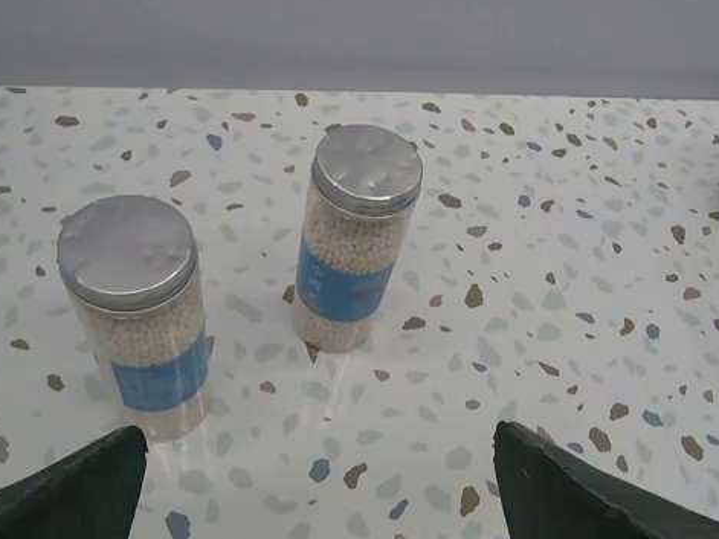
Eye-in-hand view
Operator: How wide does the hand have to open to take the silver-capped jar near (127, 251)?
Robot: Approximately 5.2 centimeters
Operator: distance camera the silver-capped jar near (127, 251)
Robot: Approximately 25.4 centimeters
